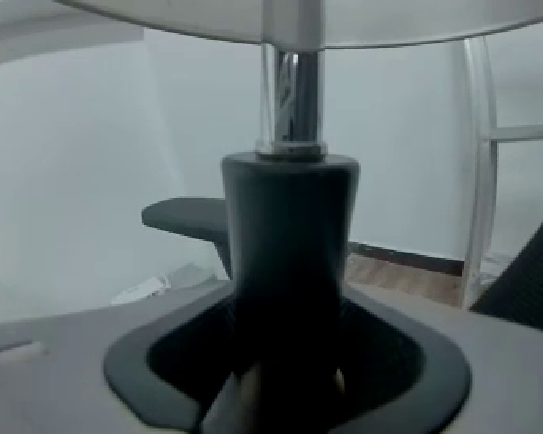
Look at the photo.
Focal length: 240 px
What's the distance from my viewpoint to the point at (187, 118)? ~0.872 m
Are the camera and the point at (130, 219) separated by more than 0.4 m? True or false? true
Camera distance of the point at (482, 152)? ~0.415 m
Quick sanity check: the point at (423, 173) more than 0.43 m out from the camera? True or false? true
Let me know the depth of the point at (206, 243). ~1.010 m
